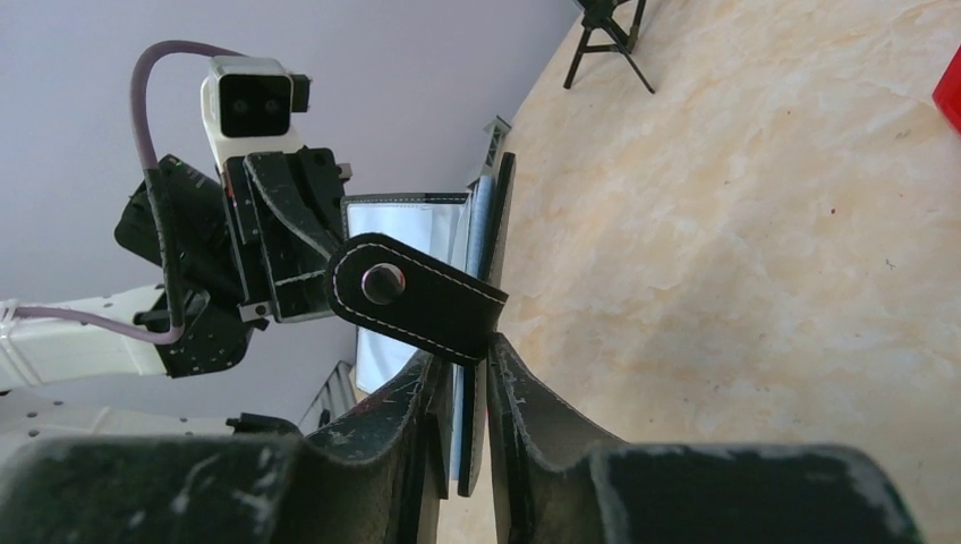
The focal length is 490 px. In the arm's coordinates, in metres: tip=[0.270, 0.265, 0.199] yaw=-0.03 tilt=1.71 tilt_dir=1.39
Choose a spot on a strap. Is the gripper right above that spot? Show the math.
Strap: at (435, 312)
Spot straight below the gripper: (765, 529)
Gap right in the image ≈ 0.014 m, after correcting for the viewing angle (in raw pixels, the point is left of the landing spot)
Gap up in the image ≈ -0.016 m, after correcting for the viewing angle (in raw pixels, the point is above the landing spot)
Image right, in the arm's axes = (cos(yaw), sin(yaw)) = (cos(-0.03), sin(-0.03)) = (1.000, -0.030)
Image up, in the arm's axes = (-sin(yaw), cos(yaw)) = (0.030, 1.000)
Move = gap right × image right + gap up × image up = 0.014 × (1.000, -0.030) + (-0.016) × (0.030, 1.000) = (0.014, -0.016) m
New position = tip + move = (0.270, 0.265) + (0.014, -0.016) = (0.284, 0.249) m
Distance to move = √(0.014² + (-0.016)²) = 0.021 m
Lined up (within 0.02 m)? 0.021 ≥ 0.02, so no
